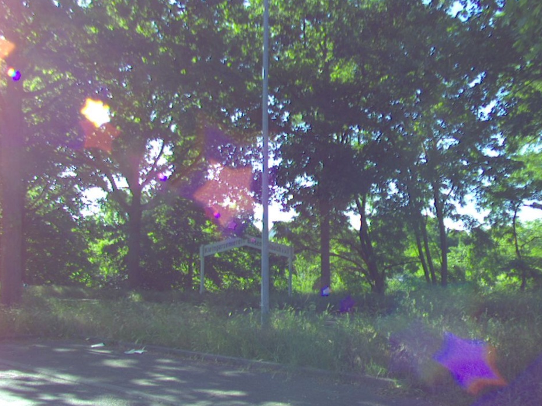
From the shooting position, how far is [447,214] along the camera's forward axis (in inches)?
846

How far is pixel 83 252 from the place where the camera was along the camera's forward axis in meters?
32.0

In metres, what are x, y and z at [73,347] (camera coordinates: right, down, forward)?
(-3.81, 2.71, 11.07)

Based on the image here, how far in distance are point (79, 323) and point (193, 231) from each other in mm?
19104

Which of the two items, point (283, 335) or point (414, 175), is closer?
point (283, 335)

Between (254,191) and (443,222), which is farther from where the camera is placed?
(443,222)

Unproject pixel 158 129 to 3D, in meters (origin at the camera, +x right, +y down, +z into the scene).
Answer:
(-3.01, -1.87, 15.69)

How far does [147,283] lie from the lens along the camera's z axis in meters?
26.5

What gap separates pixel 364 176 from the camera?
14832mm

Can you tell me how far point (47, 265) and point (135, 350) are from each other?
23817mm

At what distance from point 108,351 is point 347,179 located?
6.55 metres

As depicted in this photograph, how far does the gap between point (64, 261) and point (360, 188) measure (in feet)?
73.2

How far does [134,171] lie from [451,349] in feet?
56.3

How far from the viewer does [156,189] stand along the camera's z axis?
1183 inches

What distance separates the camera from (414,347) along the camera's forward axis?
7.81 m

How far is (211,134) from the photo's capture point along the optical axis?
11810mm

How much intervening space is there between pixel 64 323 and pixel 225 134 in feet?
17.1

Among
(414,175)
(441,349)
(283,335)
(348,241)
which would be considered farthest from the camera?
(348,241)

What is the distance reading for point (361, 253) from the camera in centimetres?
2625

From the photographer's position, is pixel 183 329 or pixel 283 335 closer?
pixel 283 335

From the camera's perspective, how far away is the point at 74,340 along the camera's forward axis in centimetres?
1150

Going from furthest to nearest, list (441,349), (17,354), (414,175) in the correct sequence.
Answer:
(414,175)
(17,354)
(441,349)

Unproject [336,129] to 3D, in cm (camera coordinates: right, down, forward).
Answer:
(153, -164, 1379)
